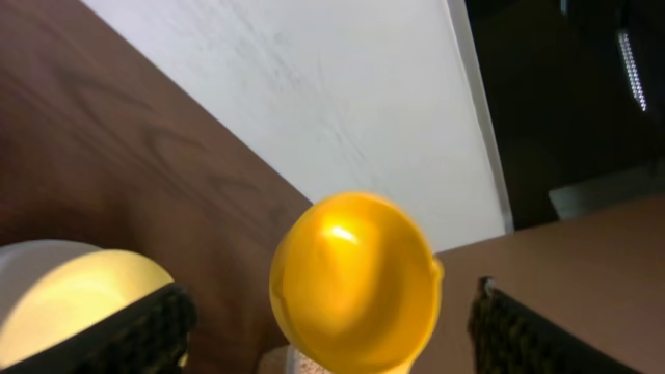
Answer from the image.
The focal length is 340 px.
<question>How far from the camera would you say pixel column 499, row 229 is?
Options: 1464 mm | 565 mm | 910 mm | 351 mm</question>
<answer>910 mm</answer>
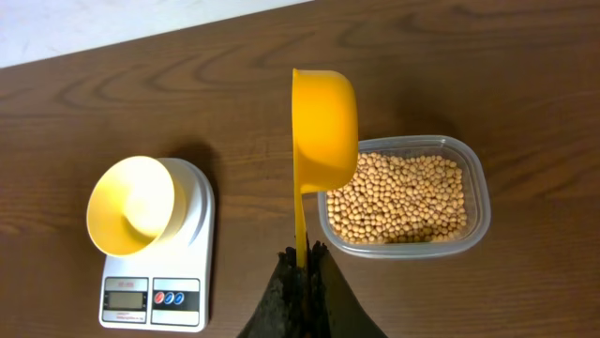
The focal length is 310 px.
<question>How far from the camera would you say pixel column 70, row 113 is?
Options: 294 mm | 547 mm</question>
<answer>547 mm</answer>
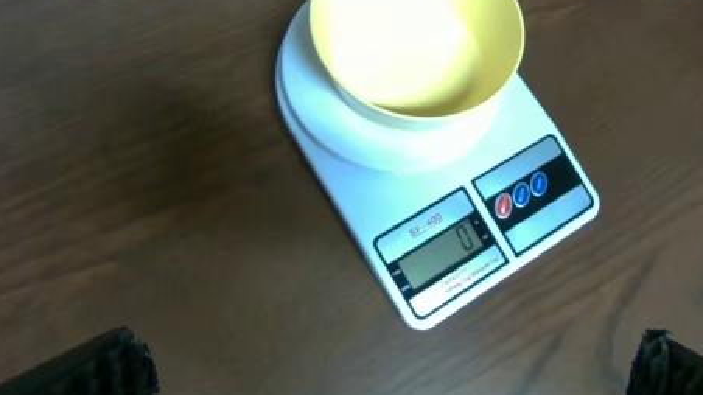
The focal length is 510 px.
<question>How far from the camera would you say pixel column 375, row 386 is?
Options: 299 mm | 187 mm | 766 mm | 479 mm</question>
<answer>299 mm</answer>
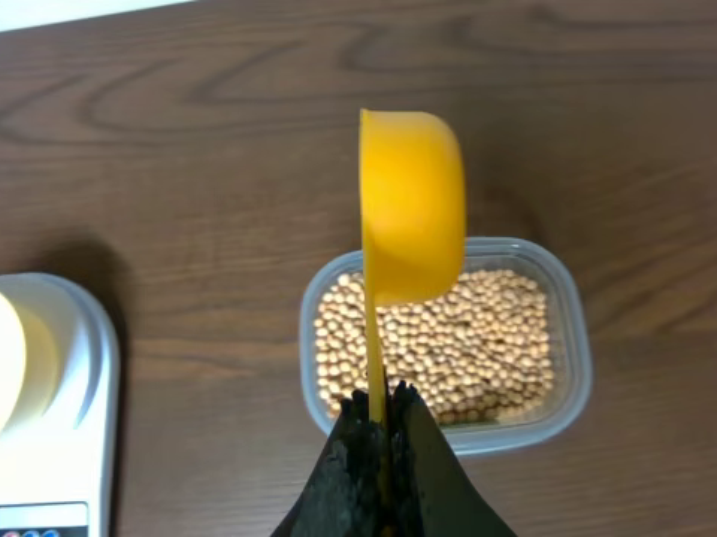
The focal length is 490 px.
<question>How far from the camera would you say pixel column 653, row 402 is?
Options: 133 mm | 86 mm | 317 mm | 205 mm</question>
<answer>317 mm</answer>
